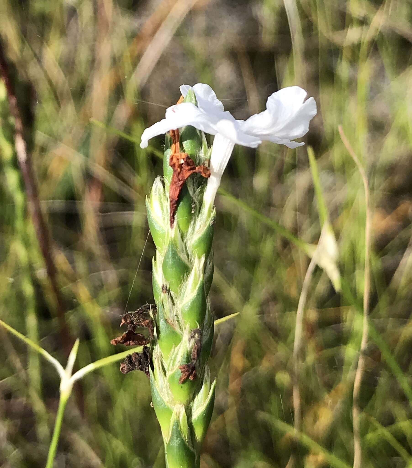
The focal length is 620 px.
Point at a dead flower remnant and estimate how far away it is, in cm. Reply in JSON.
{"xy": [181, 171], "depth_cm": 7.6}
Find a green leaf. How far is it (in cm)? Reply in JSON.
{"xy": [160, 407], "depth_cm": 8.4}
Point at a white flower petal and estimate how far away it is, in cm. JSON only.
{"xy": [180, 121], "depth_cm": 7.2}
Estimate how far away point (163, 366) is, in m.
0.084
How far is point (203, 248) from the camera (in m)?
0.078
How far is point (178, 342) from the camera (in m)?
0.081
